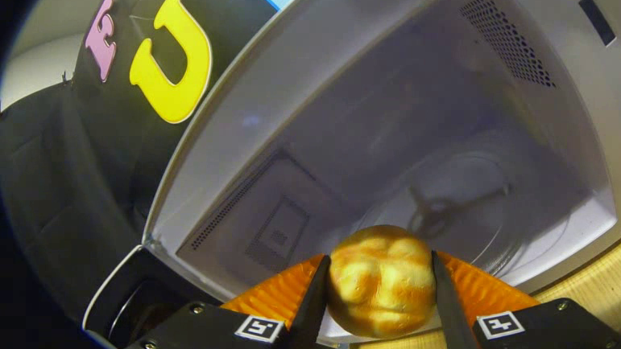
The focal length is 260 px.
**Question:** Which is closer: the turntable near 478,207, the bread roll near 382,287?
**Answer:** The bread roll is closer.

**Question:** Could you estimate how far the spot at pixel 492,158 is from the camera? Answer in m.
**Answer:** It's 0.210 m away.

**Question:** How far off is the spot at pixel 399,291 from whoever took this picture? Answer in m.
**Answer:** I'd estimate 0.105 m.

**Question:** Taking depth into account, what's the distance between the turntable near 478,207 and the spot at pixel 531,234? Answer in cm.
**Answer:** Close to 6.5 cm.

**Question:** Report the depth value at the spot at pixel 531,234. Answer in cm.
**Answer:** It's about 12.7 cm away.

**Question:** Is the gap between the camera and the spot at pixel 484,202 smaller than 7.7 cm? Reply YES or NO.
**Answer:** NO

